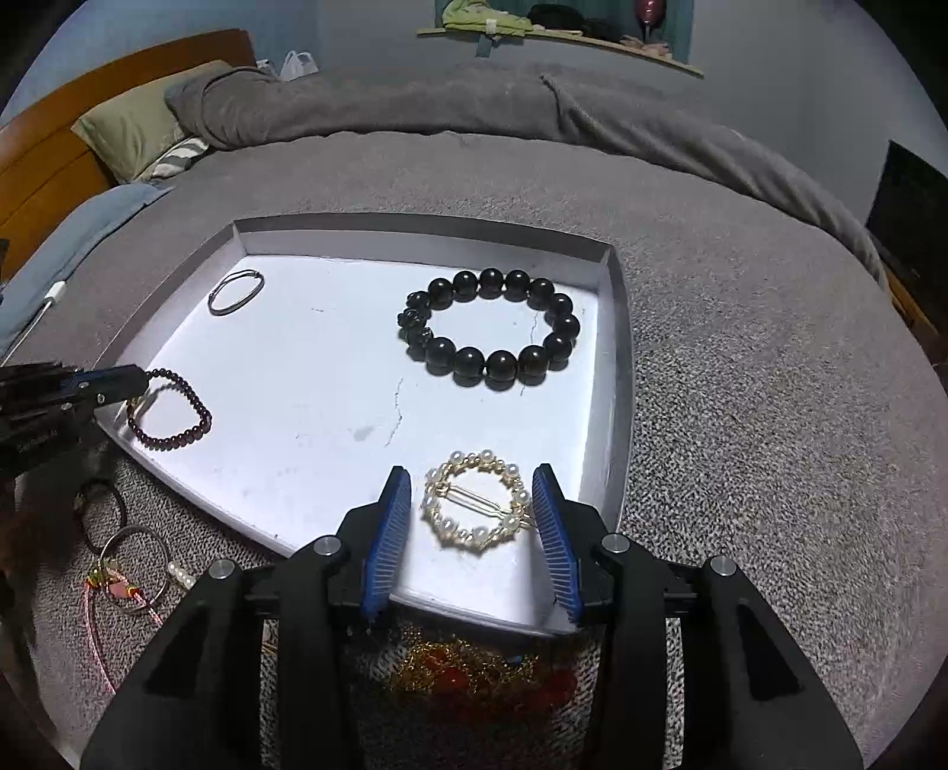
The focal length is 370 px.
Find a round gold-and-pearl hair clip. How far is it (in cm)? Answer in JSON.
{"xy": [439, 487], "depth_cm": 13.2}
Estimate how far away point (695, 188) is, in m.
0.398
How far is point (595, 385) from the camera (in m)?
0.160
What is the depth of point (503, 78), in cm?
52.1
